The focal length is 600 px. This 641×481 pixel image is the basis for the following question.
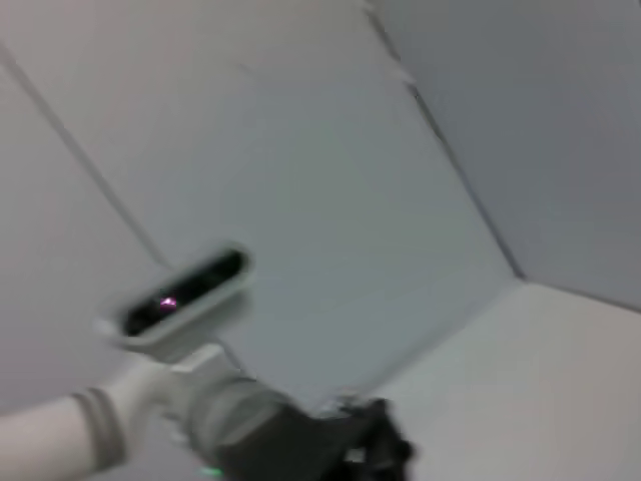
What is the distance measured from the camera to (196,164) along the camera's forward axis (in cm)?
77.9

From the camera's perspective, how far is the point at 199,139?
2.542 ft

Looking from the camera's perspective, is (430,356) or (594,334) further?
(430,356)

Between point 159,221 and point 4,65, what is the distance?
250 mm

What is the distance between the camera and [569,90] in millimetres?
574

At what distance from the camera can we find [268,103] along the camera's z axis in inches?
31.08

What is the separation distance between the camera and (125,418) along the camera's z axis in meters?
0.415

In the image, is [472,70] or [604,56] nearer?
[604,56]

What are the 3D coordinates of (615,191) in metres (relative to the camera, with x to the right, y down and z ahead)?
(0.284, -0.049, 0.603)

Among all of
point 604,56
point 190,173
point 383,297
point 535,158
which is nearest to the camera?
point 604,56

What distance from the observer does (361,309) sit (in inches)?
33.90

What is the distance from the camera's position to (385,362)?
34.58 inches

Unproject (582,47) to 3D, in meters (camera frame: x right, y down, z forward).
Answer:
(0.219, -0.167, 0.527)

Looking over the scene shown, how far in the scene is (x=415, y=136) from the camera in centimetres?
84.6

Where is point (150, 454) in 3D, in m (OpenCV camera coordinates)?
(-0.236, 0.284, 0.819)

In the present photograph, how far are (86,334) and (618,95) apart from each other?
655 mm

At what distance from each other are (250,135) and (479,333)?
1.344ft

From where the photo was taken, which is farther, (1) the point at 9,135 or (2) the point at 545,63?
(1) the point at 9,135

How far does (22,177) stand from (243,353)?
0.353 meters

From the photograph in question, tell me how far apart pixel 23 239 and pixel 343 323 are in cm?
42.3

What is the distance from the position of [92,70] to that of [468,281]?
577 millimetres

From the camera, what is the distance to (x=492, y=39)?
62.9 cm

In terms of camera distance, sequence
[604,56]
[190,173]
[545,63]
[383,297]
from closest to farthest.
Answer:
[604,56], [545,63], [190,173], [383,297]
